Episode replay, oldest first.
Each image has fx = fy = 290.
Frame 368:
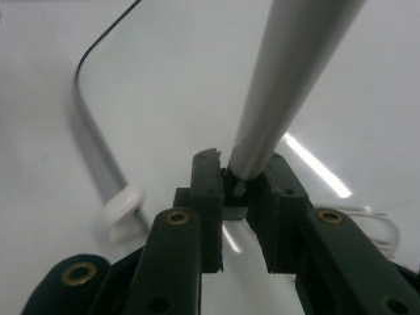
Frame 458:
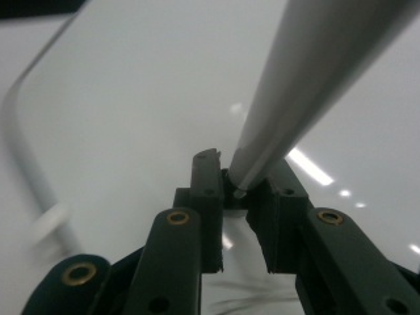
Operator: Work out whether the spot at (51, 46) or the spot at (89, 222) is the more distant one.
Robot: It would be the spot at (51, 46).
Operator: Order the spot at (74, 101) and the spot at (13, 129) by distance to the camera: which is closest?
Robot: The spot at (74, 101) is nearer.
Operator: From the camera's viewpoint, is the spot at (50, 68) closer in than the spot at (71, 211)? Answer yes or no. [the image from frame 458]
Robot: No
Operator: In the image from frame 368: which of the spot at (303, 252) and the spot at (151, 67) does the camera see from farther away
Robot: The farther one is the spot at (151, 67).
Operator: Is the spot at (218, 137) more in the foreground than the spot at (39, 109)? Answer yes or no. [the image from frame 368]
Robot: Yes
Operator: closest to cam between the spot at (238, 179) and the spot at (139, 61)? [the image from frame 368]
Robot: The spot at (238, 179), I think.
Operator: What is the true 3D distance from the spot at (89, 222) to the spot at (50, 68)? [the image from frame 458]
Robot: The distance is about 12.0 centimeters.
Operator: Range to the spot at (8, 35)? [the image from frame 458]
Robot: 32.5 centimeters, roughly.
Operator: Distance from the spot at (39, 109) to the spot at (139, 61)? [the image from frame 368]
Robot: Approximately 9.4 centimeters.
